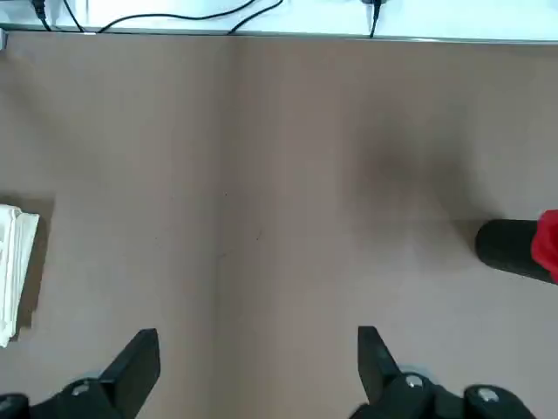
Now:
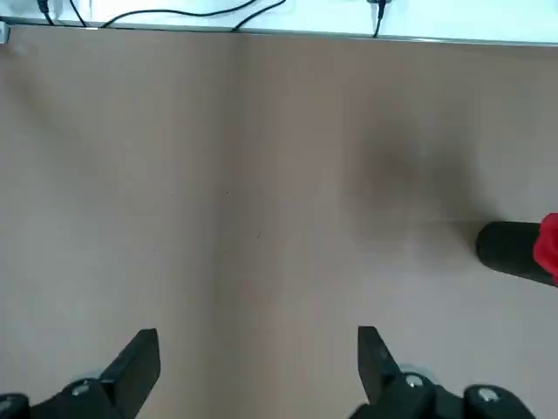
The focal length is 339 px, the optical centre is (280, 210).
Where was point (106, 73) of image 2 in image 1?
[104, 78]
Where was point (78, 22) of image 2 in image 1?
[74, 27]
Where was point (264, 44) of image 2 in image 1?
[261, 46]
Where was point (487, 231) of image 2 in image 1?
[486, 229]
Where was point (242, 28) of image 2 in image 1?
[239, 31]
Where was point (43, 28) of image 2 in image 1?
[40, 34]
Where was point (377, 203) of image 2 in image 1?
[375, 203]
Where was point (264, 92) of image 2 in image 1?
[261, 94]
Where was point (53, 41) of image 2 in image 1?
[50, 46]
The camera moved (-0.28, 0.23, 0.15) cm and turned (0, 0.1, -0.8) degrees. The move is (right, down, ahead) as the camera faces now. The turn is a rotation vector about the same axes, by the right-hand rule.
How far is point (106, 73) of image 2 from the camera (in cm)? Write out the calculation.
Match in image 1: (104, 78)
Lens distortion: small
Without the rotation = (104, 78) rotated by (0, -0.1, 0.8) degrees = (105, 75)
Shift in y = 75 − 73 = 2 px, too small to triangulate
Estimated depth ≈ 63.3 cm
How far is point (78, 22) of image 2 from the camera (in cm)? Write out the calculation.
Match in image 1: (74, 27)
Lens distortion: small
Without the rotation = (74, 27) rotated by (0, -0.1, 0.8) degrees = (76, 24)
Shift in x = 76 − 78 = -2 px, too small to triangulate
Estimated depth ≈ 63.6 cm
